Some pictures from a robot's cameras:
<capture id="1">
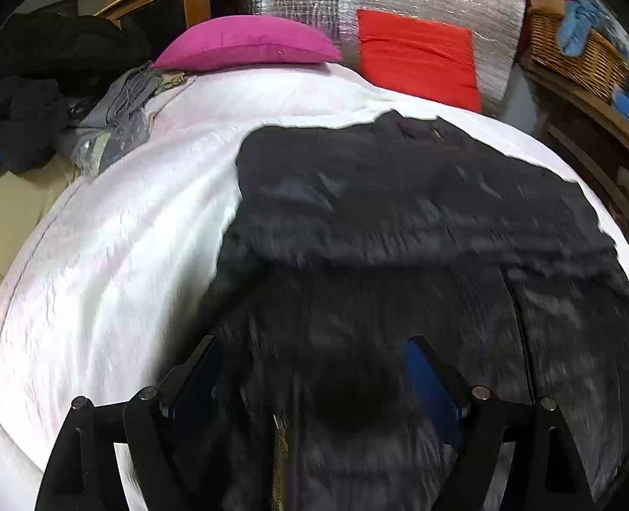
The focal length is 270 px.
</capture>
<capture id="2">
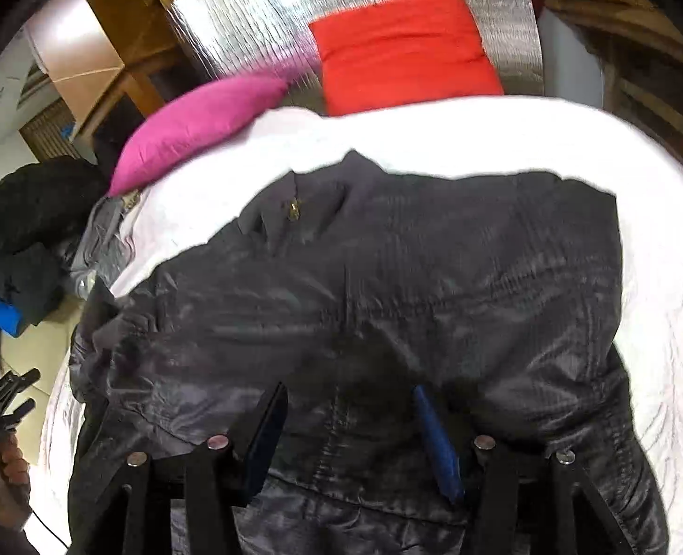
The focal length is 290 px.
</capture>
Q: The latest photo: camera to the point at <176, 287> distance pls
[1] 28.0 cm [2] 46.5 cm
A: 1
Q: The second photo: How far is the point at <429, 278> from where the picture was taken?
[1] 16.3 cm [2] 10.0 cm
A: 1
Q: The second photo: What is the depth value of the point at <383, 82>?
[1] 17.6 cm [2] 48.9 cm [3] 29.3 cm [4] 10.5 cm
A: 2
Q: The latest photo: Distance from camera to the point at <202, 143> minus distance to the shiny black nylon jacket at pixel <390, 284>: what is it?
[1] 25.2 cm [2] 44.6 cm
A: 1
